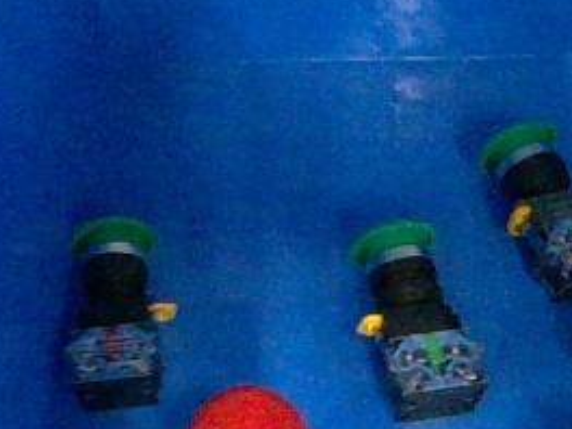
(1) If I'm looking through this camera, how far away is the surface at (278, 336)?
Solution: 0.386 m
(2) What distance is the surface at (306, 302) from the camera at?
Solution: 0.398 m
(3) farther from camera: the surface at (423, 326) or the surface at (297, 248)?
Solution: The surface at (297, 248)
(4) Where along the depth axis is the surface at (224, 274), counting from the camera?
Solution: 0.409 m
